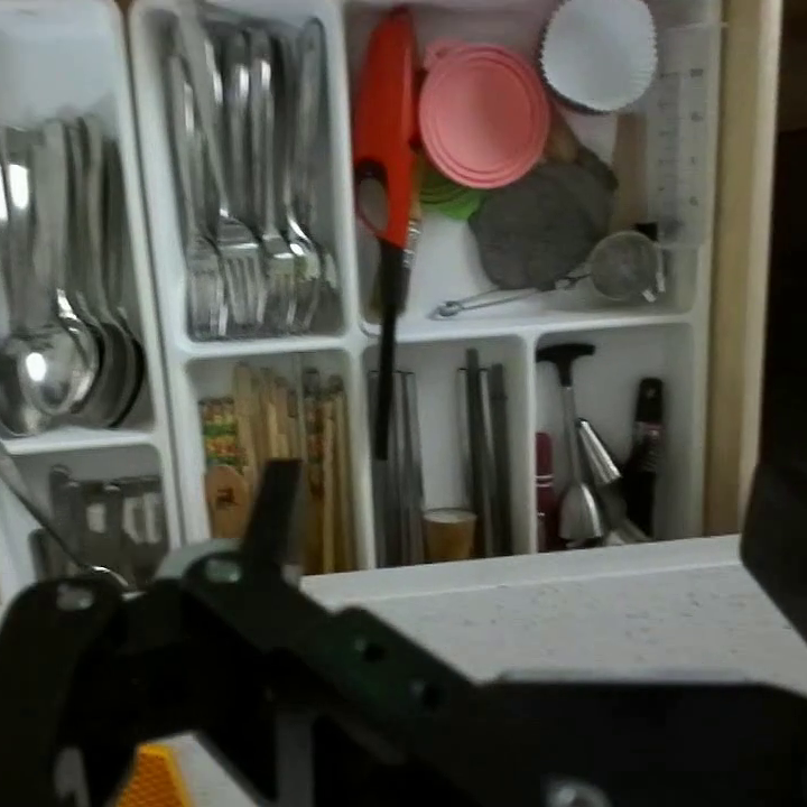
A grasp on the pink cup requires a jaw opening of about 3.6 inches.
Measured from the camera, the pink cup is 21.0 inches away.
